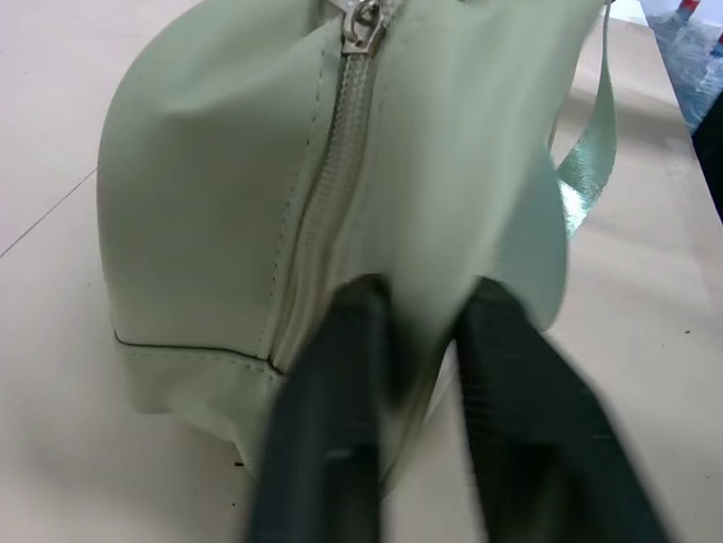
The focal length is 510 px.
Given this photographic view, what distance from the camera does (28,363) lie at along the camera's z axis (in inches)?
8.04

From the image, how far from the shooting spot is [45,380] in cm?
20.0

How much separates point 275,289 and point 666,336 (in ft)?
0.740

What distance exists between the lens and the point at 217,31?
107 mm

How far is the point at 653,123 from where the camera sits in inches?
16.61

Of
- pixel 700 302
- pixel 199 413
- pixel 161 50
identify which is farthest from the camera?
pixel 700 302

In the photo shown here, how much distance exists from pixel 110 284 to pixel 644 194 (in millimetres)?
341

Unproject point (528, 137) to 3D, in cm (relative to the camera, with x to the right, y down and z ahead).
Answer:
(3.2, -2.6, 9.5)

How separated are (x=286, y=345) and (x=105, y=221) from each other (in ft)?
0.167

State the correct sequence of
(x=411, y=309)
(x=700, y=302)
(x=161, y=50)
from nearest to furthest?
(x=411, y=309)
(x=161, y=50)
(x=700, y=302)

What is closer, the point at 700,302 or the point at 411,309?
the point at 411,309

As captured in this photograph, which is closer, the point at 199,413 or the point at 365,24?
the point at 365,24

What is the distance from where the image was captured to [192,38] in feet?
0.354

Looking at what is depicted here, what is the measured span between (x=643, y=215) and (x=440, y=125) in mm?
291

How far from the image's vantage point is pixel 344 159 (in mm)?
100

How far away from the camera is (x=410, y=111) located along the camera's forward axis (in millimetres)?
91

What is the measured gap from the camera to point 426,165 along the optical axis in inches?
3.50

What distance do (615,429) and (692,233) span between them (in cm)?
31.8

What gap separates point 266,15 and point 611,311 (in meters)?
0.229

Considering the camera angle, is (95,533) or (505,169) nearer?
(505,169)

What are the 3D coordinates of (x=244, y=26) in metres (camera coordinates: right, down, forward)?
(-0.025, -0.053, 0.107)

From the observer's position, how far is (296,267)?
112 mm

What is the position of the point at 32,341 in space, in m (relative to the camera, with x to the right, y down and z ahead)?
(-0.137, 0.029, 0.211)
